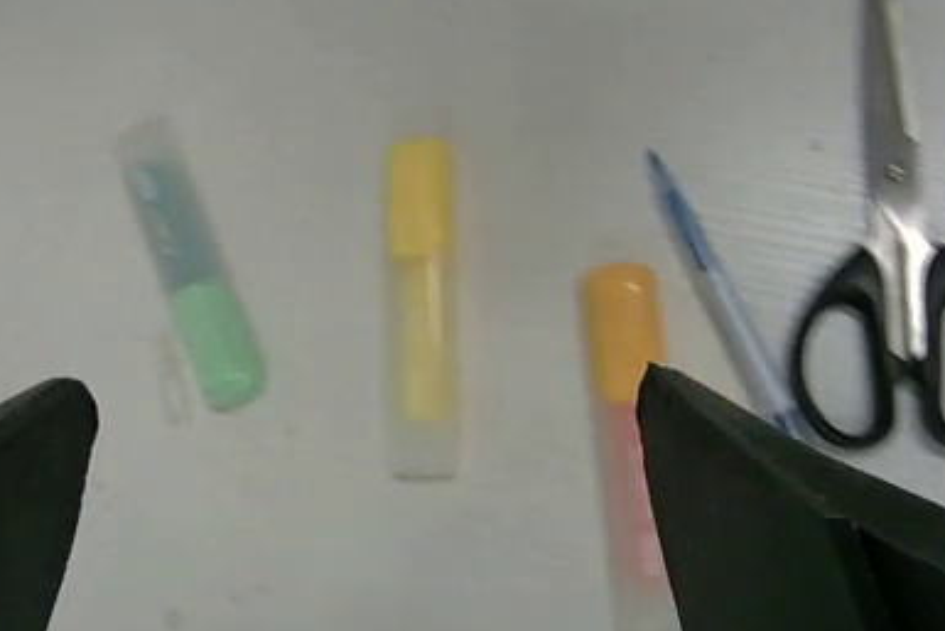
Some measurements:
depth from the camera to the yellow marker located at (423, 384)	326 millimeters
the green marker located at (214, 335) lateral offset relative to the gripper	Left by 61 millimeters
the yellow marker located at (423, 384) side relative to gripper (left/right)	Right
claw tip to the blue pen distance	190 millimeters
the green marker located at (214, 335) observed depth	354 millimeters
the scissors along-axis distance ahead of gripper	100 millimeters
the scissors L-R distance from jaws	Right by 156 millimeters
